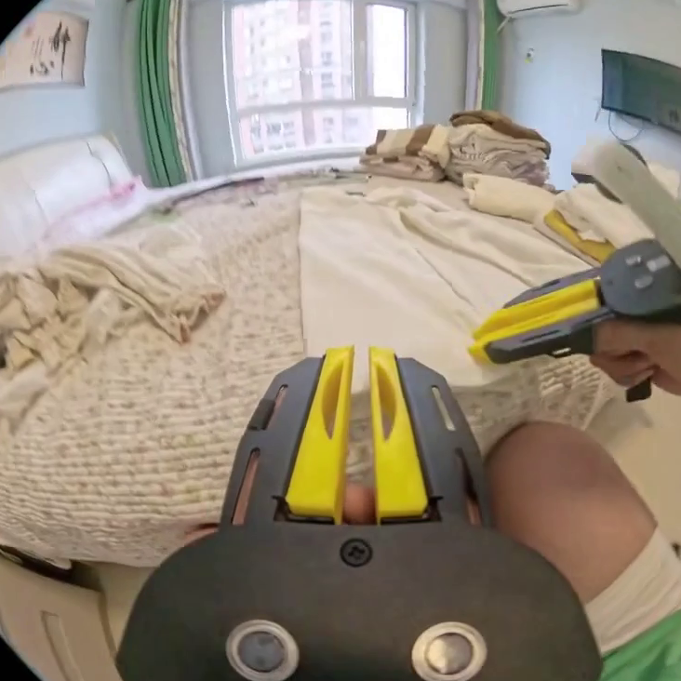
Question: Which is closest to the camera between the point at (416, 461) and the point at (350, 136)?
Answer: the point at (416, 461)

Question: How far away does the point at (193, 166) sit from the point where this was shot?
Answer: 199.9 centimetres

Question: How far is the point at (485, 153) from me, looking through this camera?
Answer: 78.9 centimetres

Question: Can you tell how much farther the camera is from the point at (444, 246) than from the point at (426, 436)?
Answer: 38.5 centimetres

Question: Calculate the distance from the point at (416, 461) to the point at (193, 166).
Answer: 293.7 centimetres

Question: Compute the depth of the point at (426, 127) in camera coordinates.
Answer: 99.2 centimetres

Question: Tell me the distance between the point at (485, 153) and the point at (426, 127).
Answer: 39.0 centimetres

